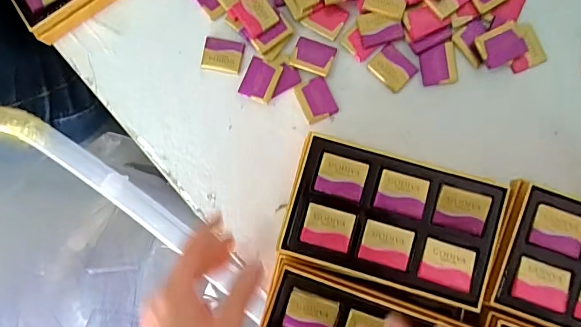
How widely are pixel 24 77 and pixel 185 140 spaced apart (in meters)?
0.30

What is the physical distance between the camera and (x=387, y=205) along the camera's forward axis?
1.117 feet

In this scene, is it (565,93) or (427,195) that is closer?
(427,195)

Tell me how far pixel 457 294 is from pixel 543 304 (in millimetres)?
65

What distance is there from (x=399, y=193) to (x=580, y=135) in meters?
0.20

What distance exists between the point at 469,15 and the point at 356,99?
13.4 centimetres

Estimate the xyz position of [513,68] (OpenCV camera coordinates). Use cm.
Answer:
(21.1, -9.0, 40.2)

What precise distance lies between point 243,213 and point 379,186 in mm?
141

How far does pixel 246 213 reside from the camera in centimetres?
41.5

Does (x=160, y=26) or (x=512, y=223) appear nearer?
(x=512, y=223)

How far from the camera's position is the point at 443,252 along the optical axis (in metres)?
0.33

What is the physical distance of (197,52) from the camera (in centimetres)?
42.4

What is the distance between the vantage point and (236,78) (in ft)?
1.38

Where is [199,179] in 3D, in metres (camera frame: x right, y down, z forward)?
(-0.089, 0.015, 0.419)

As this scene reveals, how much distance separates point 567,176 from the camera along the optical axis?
391mm

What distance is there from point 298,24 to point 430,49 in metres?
0.13

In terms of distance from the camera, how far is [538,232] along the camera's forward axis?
0.33 m

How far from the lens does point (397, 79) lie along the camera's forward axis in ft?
1.34

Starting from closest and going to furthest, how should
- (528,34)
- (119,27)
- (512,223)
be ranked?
(512,223), (528,34), (119,27)

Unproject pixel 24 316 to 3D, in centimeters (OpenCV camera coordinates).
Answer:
(-46.2, 26.6, 73.9)

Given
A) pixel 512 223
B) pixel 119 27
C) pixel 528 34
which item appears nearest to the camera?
pixel 512 223

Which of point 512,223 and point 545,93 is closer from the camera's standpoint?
point 512,223

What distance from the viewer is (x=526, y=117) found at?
39.9cm
